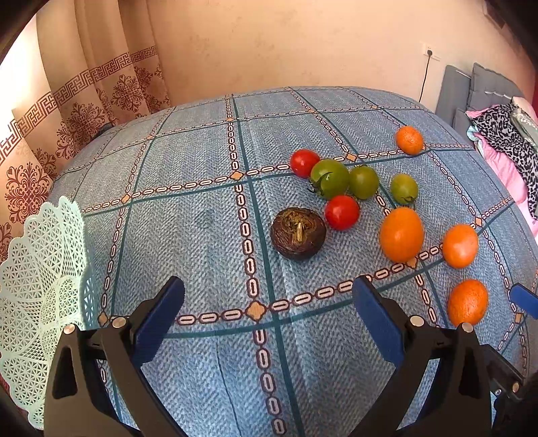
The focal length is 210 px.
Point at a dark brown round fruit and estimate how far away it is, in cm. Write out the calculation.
Location: (298, 229)
Endpoints: (271, 226), (324, 240)
Span in the image = √((324 − 271)² + (240 − 226)²) = 55 px
Actual span ≈ 3.7 cm
Depth = focal length × actual span / span in the image = 210 × 3.7 / 55 = 14.1 cm
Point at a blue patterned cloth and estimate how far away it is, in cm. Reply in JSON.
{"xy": [268, 348], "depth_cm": 10.8}
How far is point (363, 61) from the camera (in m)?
0.754
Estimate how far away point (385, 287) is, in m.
0.125
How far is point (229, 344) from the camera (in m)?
0.111
